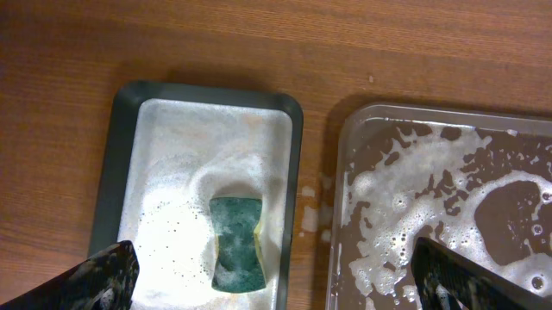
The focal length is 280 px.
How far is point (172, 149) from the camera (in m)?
0.306
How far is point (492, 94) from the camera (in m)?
0.321
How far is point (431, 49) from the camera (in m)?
0.327
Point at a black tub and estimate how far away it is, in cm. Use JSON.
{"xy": [121, 172], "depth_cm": 29.2}
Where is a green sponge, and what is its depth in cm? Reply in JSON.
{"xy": [236, 243], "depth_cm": 26.5}
